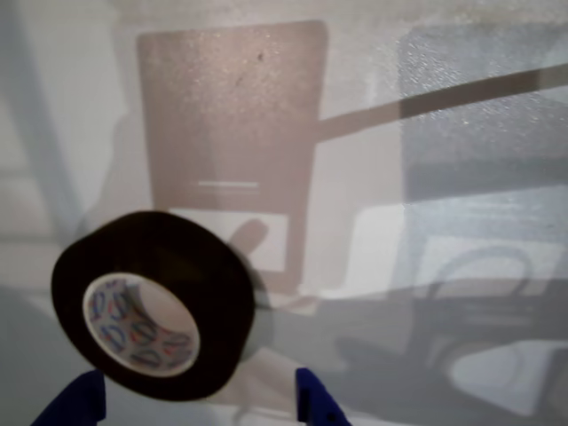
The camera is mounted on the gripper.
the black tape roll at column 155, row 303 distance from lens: 4.9 inches.
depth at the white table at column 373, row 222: 3.3 inches.
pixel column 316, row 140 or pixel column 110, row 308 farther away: Pixel column 110, row 308.
